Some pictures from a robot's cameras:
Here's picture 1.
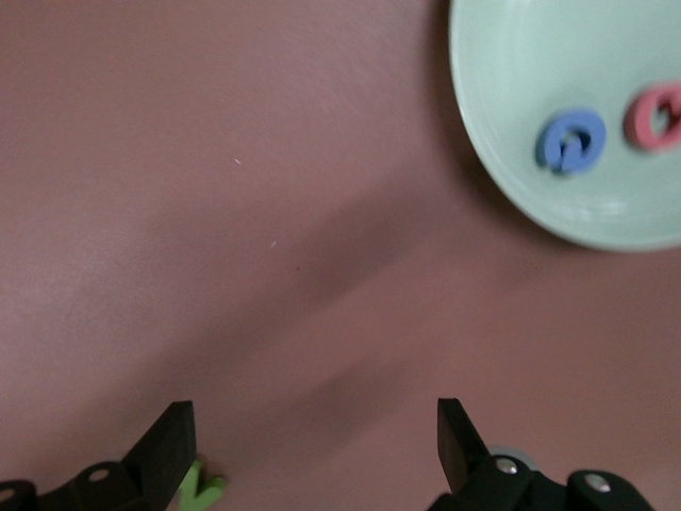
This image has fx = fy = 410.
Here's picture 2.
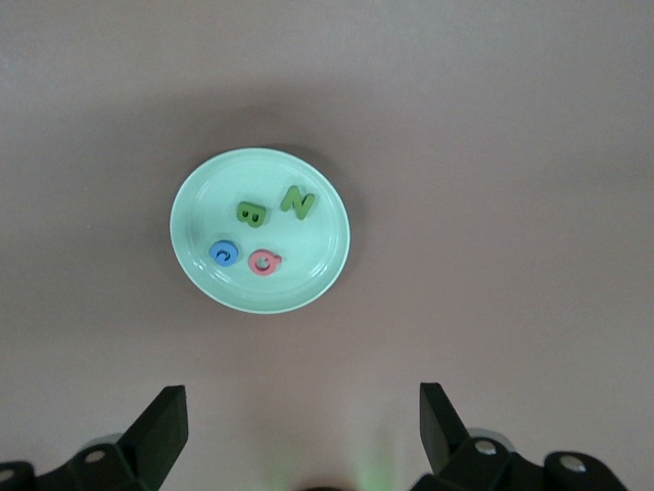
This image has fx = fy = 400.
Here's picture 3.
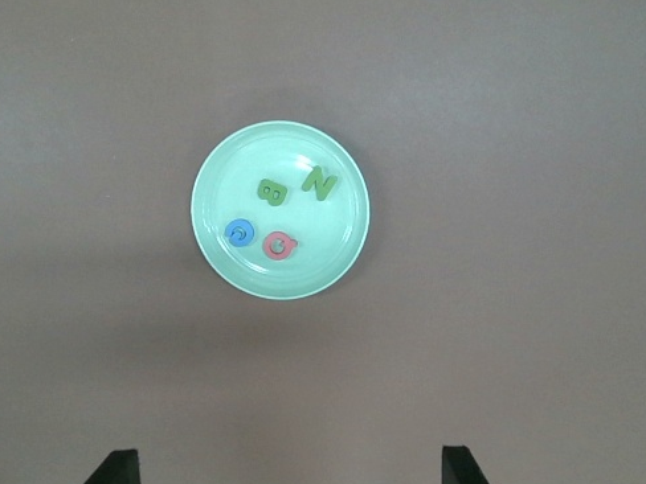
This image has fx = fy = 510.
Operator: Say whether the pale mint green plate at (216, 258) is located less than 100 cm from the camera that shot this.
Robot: yes
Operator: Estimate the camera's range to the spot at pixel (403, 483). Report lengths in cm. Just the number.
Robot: 64.1
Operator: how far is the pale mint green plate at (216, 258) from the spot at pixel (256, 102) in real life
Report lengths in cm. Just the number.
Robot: 18.0
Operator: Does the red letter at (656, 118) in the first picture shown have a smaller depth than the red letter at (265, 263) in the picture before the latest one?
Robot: yes
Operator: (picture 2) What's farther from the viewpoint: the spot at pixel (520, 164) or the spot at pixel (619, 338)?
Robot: spot at pixel (619, 338)
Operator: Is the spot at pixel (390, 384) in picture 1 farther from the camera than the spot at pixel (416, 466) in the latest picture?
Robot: no
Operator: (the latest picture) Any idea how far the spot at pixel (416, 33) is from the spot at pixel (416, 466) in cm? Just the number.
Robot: 51.6
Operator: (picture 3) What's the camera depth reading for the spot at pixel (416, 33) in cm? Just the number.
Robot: 56.0
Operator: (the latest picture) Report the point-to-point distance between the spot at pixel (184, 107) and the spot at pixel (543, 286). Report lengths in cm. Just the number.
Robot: 46.0
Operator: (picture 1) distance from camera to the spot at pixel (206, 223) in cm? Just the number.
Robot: 21.0
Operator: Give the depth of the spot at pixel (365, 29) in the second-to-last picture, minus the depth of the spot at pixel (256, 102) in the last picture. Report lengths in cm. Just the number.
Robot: -20.2
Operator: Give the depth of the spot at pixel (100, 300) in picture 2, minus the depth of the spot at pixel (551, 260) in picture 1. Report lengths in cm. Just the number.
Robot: 26.8
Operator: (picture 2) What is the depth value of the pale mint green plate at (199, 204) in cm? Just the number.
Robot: 44.1
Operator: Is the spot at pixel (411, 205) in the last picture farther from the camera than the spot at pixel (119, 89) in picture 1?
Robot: yes
